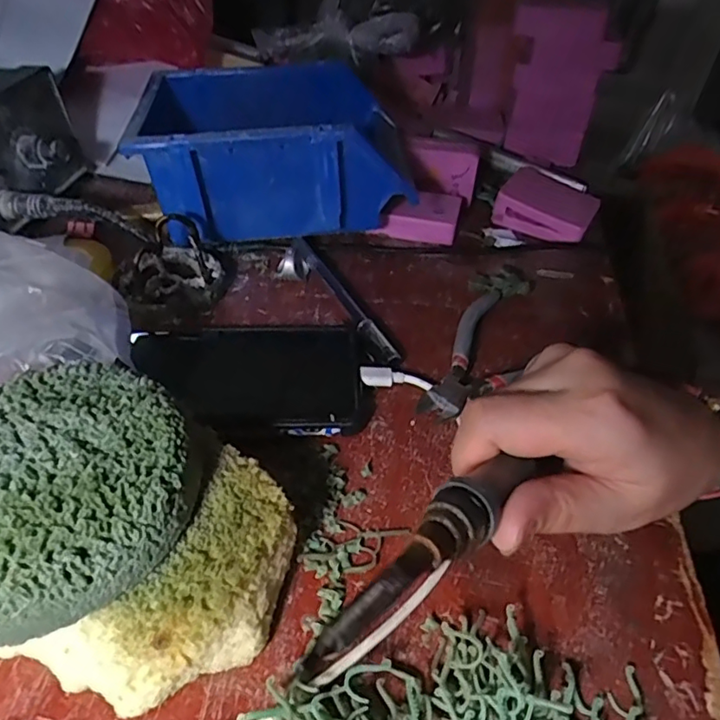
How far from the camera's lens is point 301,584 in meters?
0.231

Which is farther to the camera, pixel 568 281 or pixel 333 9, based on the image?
pixel 333 9

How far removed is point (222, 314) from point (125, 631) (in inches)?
8.23

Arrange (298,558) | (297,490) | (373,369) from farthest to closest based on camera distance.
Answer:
1. (373,369)
2. (297,490)
3. (298,558)

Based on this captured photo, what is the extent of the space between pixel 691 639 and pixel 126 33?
0.538m

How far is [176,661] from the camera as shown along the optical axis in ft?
0.616

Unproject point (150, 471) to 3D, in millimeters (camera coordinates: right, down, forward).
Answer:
(-71, 38, 192)

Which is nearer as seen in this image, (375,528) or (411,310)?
(375,528)

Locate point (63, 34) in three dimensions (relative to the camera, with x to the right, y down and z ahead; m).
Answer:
(-0.235, -0.258, 0.452)

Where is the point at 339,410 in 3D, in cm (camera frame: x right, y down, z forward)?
(-1.1, 2.5, 28.7)

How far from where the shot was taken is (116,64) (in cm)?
50.5

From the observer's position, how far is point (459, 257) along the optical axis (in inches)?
16.09

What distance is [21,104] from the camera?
0.389m

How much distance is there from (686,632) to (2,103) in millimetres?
475

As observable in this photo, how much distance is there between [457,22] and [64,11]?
33.7 centimetres

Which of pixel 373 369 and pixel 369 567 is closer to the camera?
pixel 369 567

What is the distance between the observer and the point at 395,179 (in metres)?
0.361

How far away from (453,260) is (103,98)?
34.4 cm

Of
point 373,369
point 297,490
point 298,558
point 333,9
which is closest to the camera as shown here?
point 298,558

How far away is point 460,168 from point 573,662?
34.4cm

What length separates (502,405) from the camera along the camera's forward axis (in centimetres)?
20.9

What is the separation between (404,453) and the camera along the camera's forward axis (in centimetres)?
28.2

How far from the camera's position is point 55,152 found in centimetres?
38.7
